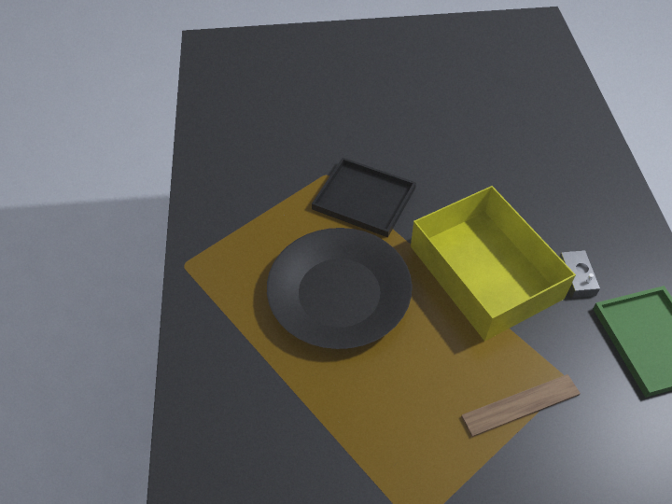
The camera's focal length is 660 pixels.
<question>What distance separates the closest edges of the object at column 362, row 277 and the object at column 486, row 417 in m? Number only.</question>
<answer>0.145</answer>
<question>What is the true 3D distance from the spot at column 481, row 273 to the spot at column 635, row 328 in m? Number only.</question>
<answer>0.226</answer>
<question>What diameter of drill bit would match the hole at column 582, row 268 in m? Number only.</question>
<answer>0.019</answer>
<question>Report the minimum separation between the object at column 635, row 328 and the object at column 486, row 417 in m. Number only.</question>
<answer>0.083</answer>
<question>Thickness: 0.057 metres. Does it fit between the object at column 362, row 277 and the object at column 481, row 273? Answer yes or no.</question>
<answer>No</answer>
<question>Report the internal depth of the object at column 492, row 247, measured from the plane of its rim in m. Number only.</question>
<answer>0.060</answer>
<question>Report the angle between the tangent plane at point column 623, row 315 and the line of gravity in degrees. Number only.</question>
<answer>90</answer>
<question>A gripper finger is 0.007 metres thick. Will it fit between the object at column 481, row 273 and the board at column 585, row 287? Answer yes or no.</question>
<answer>Yes</answer>
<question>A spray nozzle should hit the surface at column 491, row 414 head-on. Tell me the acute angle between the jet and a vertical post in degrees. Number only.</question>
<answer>0</answer>
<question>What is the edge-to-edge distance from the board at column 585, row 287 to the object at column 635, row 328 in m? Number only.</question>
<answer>0.018</answer>
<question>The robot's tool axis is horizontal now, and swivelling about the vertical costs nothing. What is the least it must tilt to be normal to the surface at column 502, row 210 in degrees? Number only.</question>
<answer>0</answer>
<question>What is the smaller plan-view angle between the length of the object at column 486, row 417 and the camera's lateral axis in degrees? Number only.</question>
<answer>21</answer>
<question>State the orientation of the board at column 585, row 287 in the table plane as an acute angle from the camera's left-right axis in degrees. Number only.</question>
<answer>85</answer>
